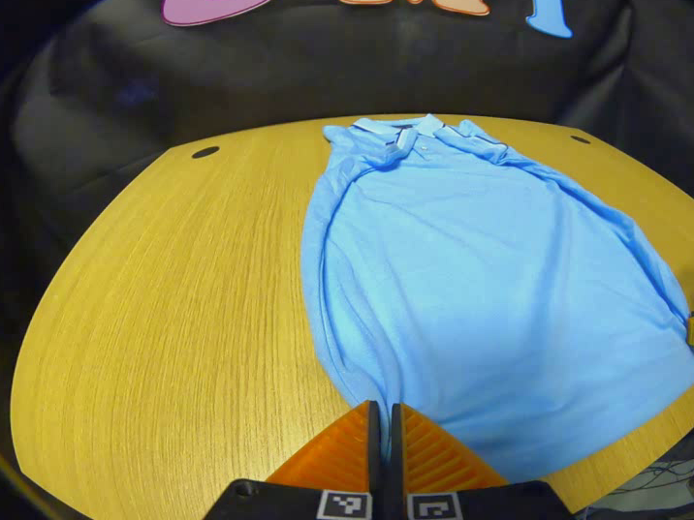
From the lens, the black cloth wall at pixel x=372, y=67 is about 0.525 m away.
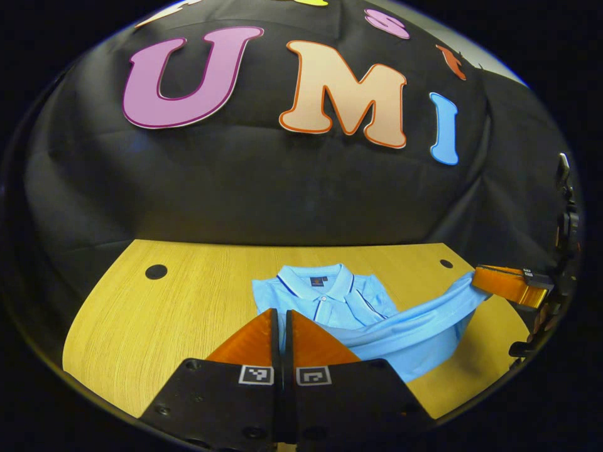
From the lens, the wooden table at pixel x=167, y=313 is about 0.256 m away.
